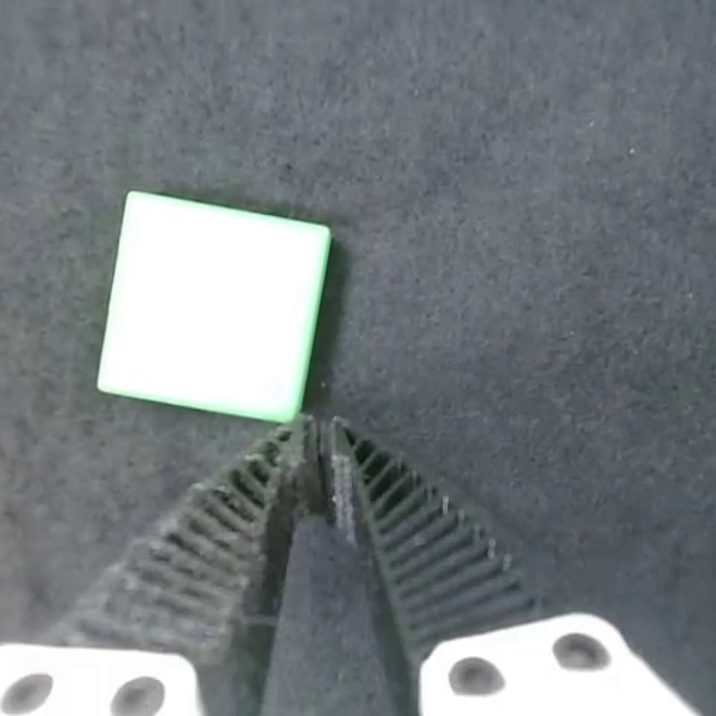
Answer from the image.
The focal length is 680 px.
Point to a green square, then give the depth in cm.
<215, 305>, 12 cm
